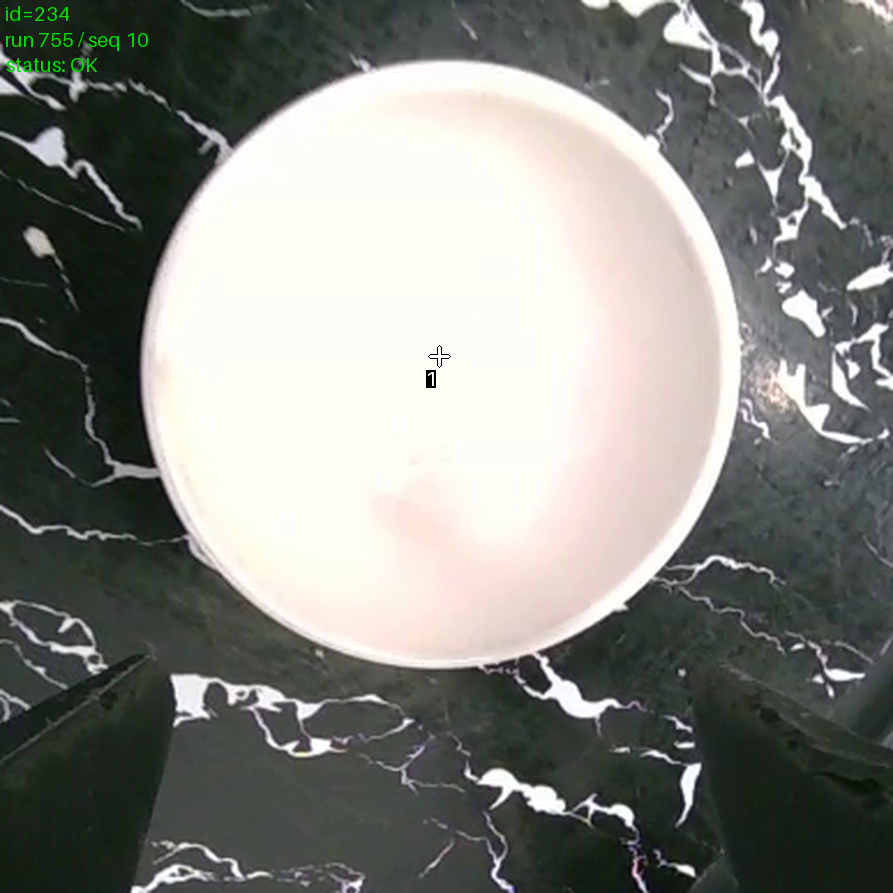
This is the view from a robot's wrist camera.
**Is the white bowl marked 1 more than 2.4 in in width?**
yep

